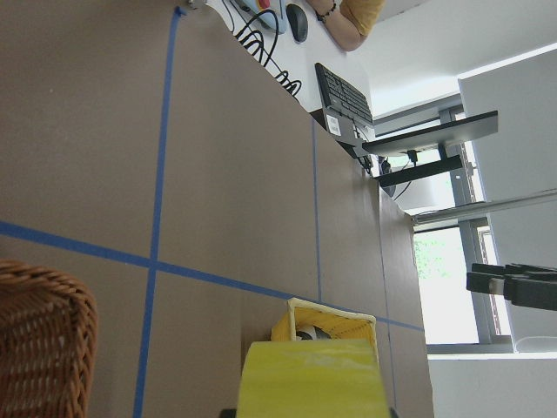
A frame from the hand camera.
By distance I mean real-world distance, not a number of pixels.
**dist pixel x=26, y=347 to pixel x=364, y=134?**
They're about 135.4 centimeters apart.

**What's the camera depth reading for pixel x=26, y=347?**
I'd say 27.5 centimeters.

**i need the depth for pixel x=217, y=323**
That's 49.1 centimeters.

**pixel x=83, y=16 vs pixel x=386, y=198, which is further away**
pixel x=386, y=198

